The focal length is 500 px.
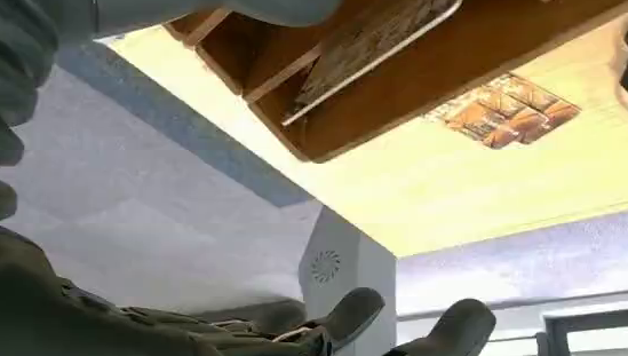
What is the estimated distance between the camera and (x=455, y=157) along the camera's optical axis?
0.418 metres

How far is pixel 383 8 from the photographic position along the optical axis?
0.139 m

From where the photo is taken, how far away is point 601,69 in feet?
1.033

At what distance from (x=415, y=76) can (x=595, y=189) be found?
1.241 feet

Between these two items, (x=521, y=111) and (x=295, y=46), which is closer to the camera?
(x=295, y=46)

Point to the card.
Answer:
(389, 26)

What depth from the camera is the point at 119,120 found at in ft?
5.648

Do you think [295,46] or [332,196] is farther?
[332,196]

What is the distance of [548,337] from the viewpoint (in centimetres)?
331.6

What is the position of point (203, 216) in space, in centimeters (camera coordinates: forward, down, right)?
(233.5, 18.1, -50.7)

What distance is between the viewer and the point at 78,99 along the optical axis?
1.635 metres

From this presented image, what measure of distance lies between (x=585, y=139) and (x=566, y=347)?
3.510 meters

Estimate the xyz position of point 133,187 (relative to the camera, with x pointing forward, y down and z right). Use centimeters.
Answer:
(210.4, 3.9, -74.0)

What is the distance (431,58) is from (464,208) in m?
0.372

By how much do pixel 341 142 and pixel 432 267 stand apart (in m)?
2.724

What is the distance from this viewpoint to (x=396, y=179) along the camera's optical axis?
1.493 feet

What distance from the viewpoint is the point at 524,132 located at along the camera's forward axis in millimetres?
378

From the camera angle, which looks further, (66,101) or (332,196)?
(66,101)
